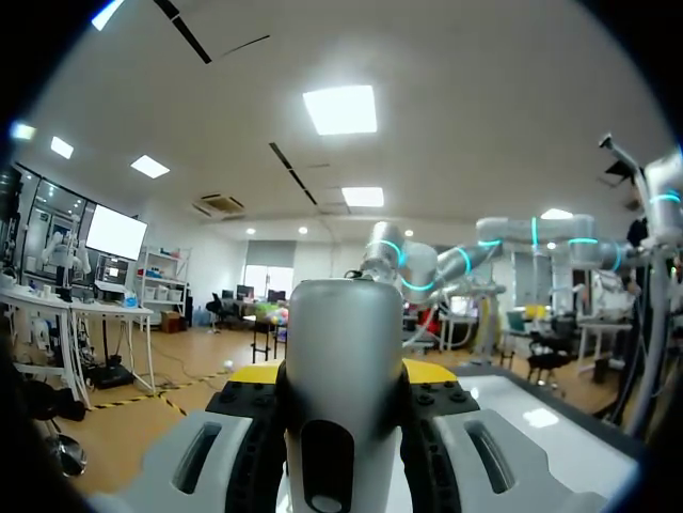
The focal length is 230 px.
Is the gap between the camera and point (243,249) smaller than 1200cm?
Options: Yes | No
Yes
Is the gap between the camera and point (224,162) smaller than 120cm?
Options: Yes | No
No
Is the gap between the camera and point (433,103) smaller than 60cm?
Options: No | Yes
No
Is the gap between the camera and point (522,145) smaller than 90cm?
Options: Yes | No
No
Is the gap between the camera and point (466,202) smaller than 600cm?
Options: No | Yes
Yes
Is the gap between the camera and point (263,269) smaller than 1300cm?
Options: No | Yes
Yes
